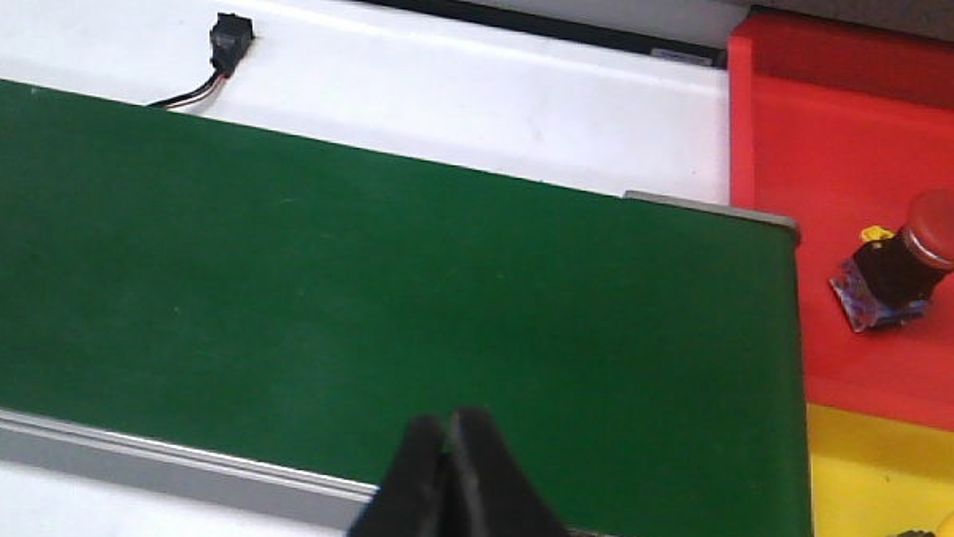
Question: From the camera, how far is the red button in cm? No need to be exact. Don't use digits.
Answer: Thirty-four centimetres

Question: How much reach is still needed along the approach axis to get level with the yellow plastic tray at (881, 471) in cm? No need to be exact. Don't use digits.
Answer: Twenty-one centimetres

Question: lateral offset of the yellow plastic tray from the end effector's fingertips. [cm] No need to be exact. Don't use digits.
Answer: Right twenty centimetres

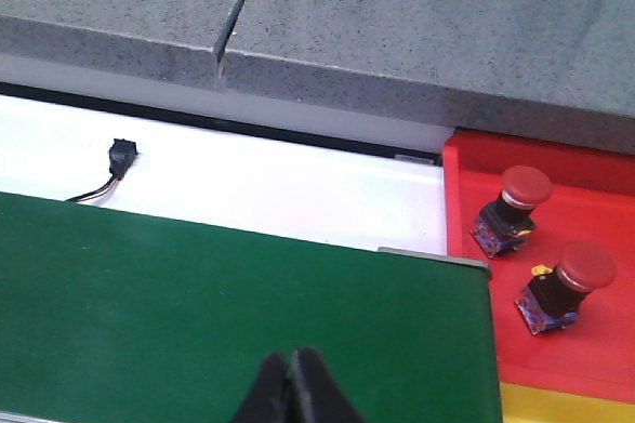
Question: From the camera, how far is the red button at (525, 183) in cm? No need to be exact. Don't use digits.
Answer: Forty centimetres

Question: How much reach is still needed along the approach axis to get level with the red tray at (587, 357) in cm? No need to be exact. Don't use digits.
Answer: Twenty-five centimetres

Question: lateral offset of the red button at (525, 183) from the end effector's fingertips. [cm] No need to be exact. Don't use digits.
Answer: Right seventeen centimetres

